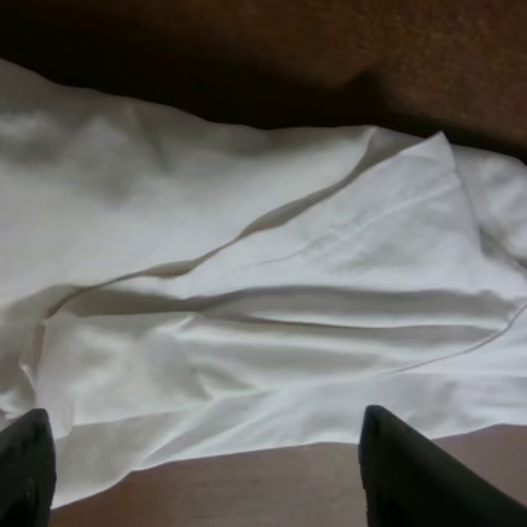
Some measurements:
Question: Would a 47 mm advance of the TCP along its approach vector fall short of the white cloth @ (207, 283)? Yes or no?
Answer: Yes.

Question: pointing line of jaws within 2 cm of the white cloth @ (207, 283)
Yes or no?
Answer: Yes.

